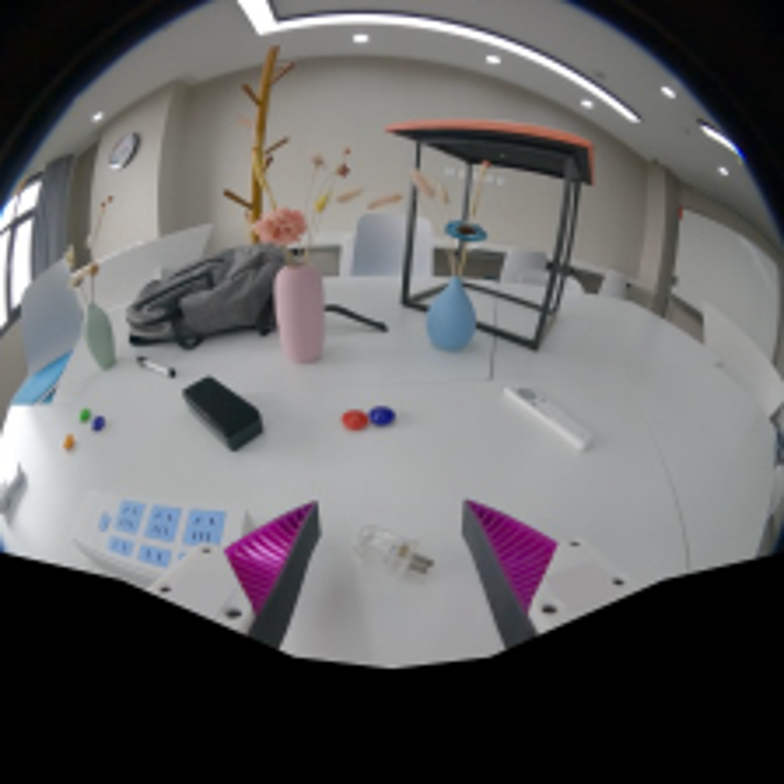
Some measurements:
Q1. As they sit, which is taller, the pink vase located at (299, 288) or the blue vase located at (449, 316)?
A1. the pink vase

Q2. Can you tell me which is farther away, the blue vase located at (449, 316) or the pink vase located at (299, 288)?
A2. the blue vase

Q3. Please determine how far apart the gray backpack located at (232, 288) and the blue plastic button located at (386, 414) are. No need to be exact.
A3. approx. 41cm

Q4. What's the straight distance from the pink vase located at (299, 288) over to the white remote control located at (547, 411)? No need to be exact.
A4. approx. 39cm

